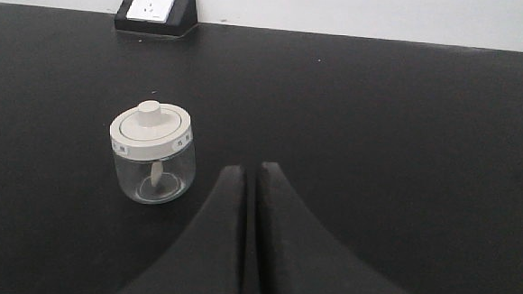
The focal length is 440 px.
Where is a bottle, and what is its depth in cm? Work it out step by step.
Position in the image: (151, 135)
Edges: (147, 101), (159, 202)
Span in pixels = √((159 - 147)² + (202 - 101)²) = 102 px
True span ≈ 10.4 cm
Depth = focal length · true span / span in pixels = 440 · 10.4 / 102 = 44.9 cm
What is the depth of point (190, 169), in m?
0.468
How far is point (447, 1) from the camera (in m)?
0.784
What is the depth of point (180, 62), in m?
0.774
